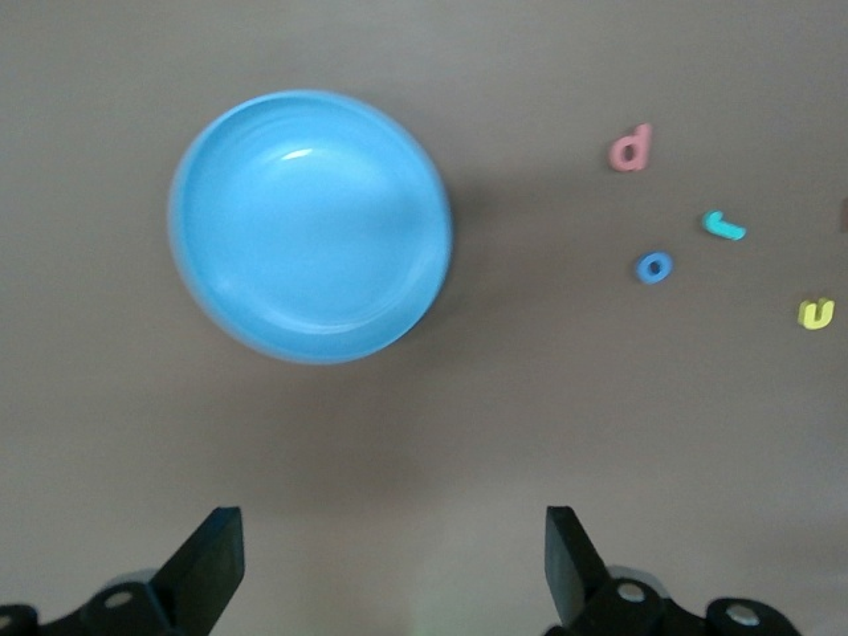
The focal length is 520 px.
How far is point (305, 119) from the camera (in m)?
0.35
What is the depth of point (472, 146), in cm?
37.4
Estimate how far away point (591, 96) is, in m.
0.36
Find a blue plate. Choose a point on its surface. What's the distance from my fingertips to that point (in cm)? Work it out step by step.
Where the fingertips would meet: pixel (395, 518), depth: about 16.4 cm
Blue plate: pixel (310, 215), depth: about 38.3 cm
Ahead = object depth - fingertip depth = 38.3 - 16.4 = 21.9 cm
Right of the fingertips: about -7.7 cm
Down from the fingertips: about -14.3 cm
Distance = sqrt(ahead^2 + right^2 + down^2) = sqrt(21.9^2 + (-7.7)^2 + (-14.3)^2) = 27.3 cm
